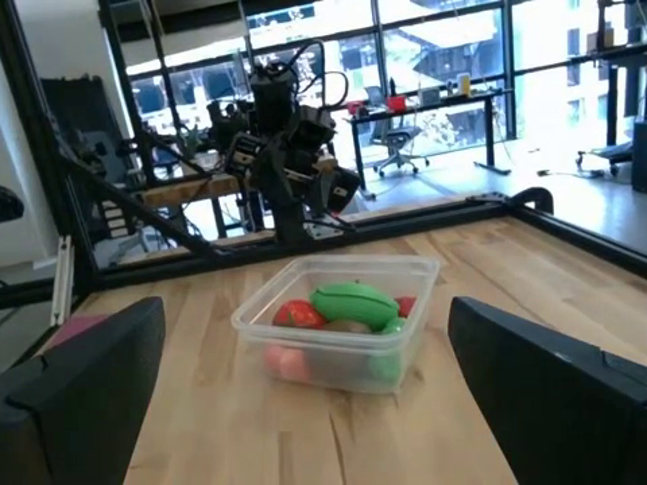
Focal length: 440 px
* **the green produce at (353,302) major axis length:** 0.085 m
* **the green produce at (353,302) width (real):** 0.038 m
